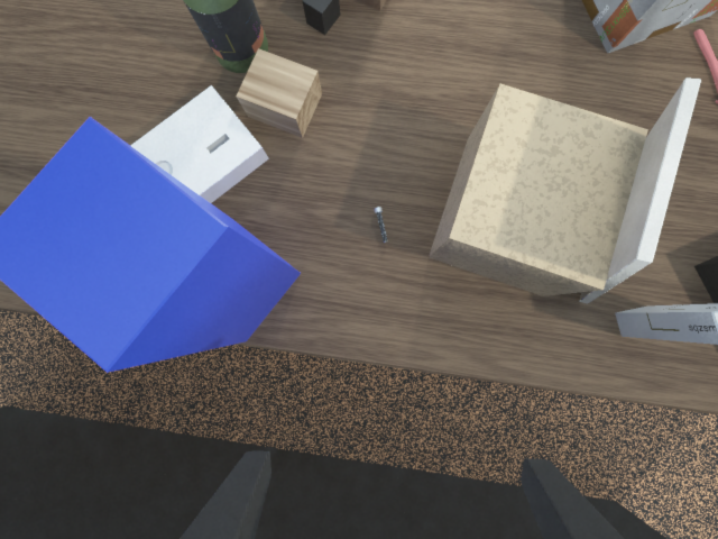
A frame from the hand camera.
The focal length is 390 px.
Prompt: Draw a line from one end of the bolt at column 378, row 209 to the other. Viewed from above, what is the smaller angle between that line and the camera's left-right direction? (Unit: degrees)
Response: 77

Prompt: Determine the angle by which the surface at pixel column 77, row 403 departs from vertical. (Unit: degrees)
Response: 90

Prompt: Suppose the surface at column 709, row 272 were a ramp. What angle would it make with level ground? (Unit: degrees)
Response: 90

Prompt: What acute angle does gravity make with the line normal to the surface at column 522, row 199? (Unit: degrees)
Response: 0

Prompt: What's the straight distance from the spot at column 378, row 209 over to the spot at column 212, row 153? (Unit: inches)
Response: 5

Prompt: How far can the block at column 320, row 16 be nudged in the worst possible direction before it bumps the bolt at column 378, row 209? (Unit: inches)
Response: 6

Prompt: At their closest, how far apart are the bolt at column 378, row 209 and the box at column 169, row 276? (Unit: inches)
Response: 3

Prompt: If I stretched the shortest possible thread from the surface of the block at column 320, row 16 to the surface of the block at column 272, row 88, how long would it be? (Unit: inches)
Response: 2

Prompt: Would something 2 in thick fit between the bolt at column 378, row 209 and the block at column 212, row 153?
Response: yes

